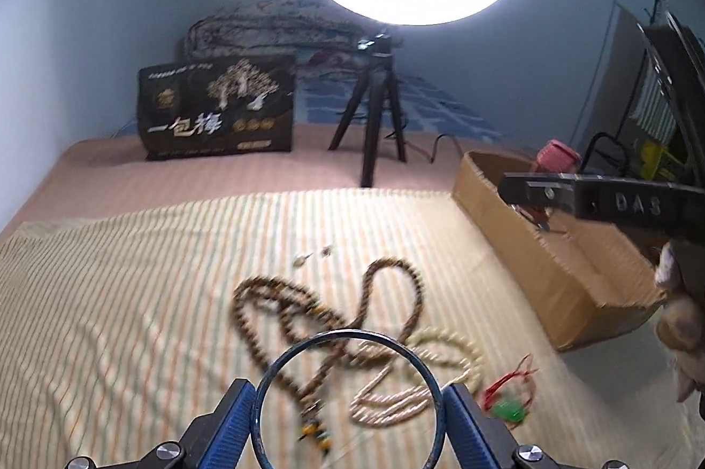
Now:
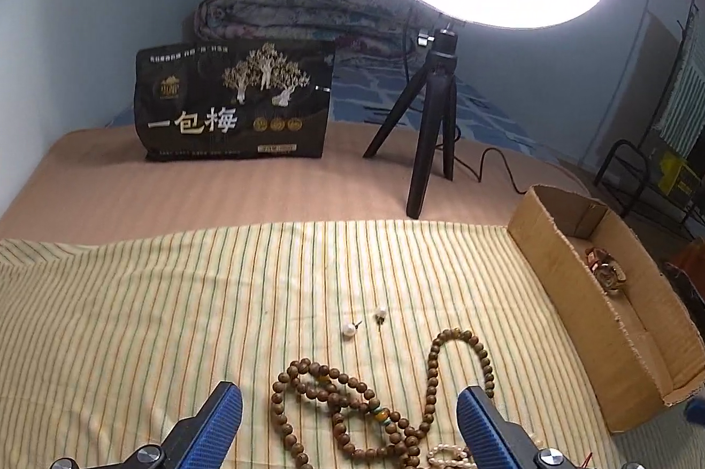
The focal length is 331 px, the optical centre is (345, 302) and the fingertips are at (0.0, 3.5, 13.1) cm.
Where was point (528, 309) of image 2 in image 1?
[464, 248]
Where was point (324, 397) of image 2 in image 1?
[274, 299]
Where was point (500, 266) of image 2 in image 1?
[440, 219]
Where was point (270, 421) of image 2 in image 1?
[232, 318]
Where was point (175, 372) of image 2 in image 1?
[164, 291]
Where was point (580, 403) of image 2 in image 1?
[520, 322]
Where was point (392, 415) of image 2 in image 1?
[329, 310]
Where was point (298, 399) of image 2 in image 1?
[255, 303]
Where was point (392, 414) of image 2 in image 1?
[329, 310]
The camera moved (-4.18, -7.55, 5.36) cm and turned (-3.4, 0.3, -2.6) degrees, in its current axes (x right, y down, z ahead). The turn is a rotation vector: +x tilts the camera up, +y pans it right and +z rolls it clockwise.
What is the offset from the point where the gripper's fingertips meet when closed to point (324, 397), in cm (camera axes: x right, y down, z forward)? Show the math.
Same point in image 1: (274, 299)
Lens distortion: small
With the camera's turn undone = (274, 299) rotated by (3.4, -0.3, 2.6) degrees = (273, 276)
Parallax in y = 276 − 397 = -121 px
Pixels from centre = 276 − 302 = -26 px
Depth = (focal length × move down − pixels from centre × move ahead) / parallax = (331 × (-7.55) − (-26) × 5.36) / (-121) = (-2499.05 − (-139.36)) / (-121) = -2359.69 / (-121) = 19.5 cm
Right of the camera ≈ -1.3 cm
Down from the camera ≈ 5.8 cm
Offset = (right, down, depth) − fingertips = (-1.3, 5.8, 19.5) − (0.0, 3.5, 13.1) = (-1.3, 2.3, 6.4) cm
If I closed now, would that point be between the fingertips? no
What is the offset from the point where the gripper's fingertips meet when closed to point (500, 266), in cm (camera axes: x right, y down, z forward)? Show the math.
Same point in image 1: (440, 219)
Lens distortion: small
With the camera's turn undone = (440, 219) rotated by (3.4, -0.3, 2.6) degrees = (444, 202)
Parallax in y = 202 − 266 = -64 px
Pixels from centre = 202 − 302 = -100 px
Depth = (focal length × move down − pixels from centre × move ahead) / parallax = (331 × (-7.55) − (-100) × 5.36) / (-64) = (-2499.05 − (-536)) / (-64) = -1963.05 / (-64) = 30.7 cm
Right of the camera ≈ 15.7 cm
Down from the camera ≈ -3.6 cm
Offset = (right, down, depth) − fingertips = (15.7, -3.6, 30.7) − (0.0, 3.5, 13.1) = (15.7, -7.1, 17.6) cm
If I closed now, would that point be between the fingertips? no
